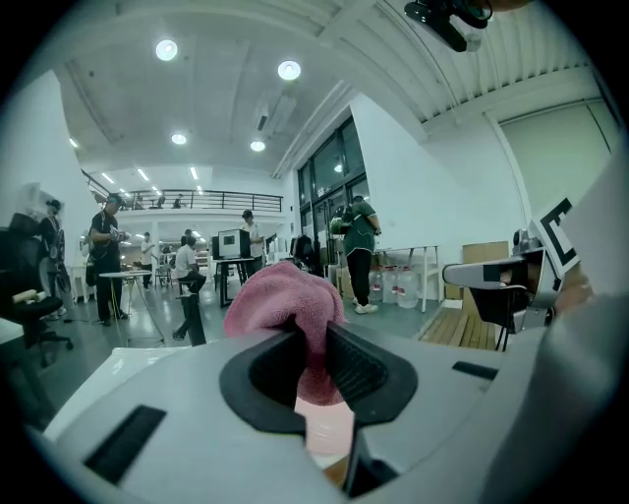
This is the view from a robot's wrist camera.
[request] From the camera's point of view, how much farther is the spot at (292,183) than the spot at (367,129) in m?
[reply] 3.32
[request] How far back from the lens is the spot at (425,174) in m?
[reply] 1.89
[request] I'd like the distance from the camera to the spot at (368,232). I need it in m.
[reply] 1.80
